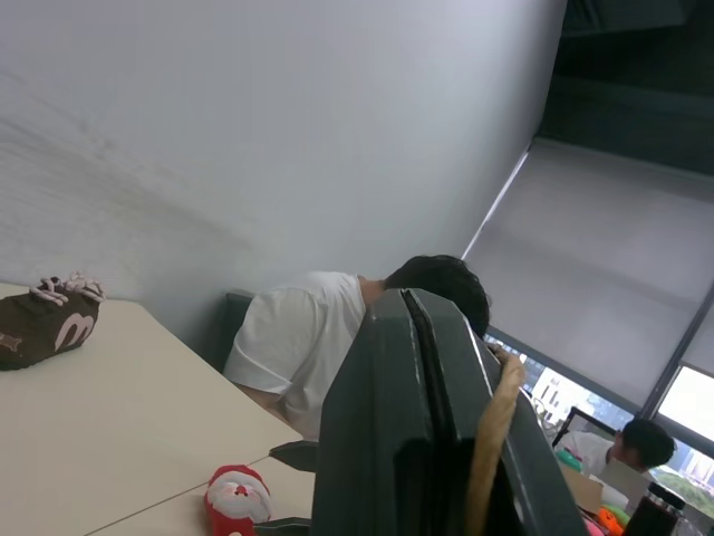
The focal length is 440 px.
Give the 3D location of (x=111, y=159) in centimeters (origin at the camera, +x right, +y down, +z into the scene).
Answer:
(-37.0, -17.1, 67.4)

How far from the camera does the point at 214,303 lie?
103.9cm

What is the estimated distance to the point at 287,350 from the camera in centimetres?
87.8

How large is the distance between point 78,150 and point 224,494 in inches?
20.55

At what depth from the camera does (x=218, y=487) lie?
0.386 metres

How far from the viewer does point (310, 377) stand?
2.980 feet

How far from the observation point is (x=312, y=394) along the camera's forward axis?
90.0cm

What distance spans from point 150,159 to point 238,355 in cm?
39.6

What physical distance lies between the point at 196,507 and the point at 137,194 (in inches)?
20.83

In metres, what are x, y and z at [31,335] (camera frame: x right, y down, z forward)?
(-0.328, 0.068, 0.450)

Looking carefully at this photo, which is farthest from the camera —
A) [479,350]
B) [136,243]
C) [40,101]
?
[136,243]

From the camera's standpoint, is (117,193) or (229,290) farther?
(229,290)

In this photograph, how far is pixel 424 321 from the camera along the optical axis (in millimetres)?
77

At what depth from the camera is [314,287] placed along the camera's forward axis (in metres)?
0.923

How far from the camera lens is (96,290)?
1.820 feet

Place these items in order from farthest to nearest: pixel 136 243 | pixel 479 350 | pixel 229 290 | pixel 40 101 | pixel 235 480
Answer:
pixel 229 290 > pixel 136 243 > pixel 40 101 > pixel 235 480 > pixel 479 350

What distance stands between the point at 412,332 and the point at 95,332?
2.135 feet

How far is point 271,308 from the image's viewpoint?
0.917m

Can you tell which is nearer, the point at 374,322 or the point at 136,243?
the point at 374,322

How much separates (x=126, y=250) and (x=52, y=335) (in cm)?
32.1

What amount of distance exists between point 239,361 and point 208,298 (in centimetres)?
22.3

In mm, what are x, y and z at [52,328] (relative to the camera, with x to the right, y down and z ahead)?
(-323, 64, 473)

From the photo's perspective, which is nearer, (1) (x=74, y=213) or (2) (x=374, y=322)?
(2) (x=374, y=322)
